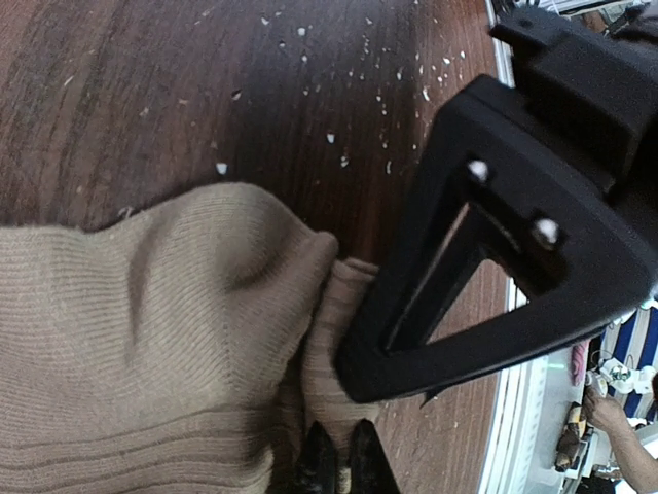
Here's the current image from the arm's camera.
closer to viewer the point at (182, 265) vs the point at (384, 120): the point at (182, 265)
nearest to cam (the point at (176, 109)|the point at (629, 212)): the point at (629, 212)
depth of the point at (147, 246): 69 mm
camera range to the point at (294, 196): 100 mm
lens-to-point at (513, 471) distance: 233 mm
